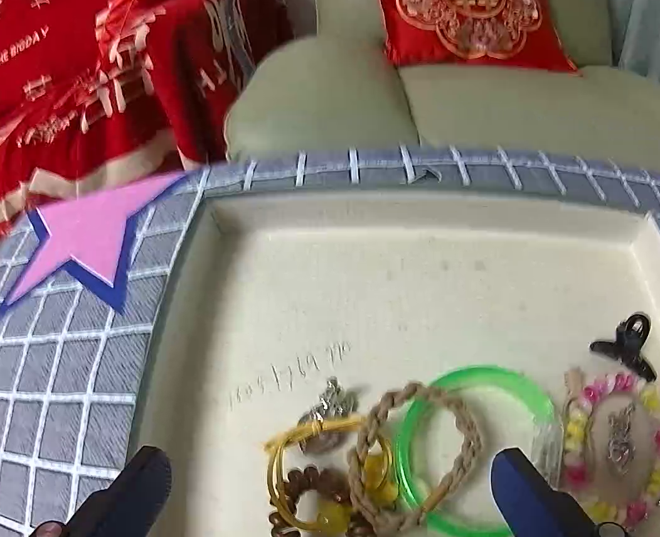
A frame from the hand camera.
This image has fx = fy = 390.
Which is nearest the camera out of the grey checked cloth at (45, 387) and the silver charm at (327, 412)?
the silver charm
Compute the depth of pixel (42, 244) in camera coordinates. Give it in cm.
28.1 cm
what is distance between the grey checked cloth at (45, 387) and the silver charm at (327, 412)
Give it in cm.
18.5 cm
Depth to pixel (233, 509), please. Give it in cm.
14.1 cm
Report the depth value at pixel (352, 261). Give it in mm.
219 mm
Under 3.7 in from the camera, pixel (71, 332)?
no
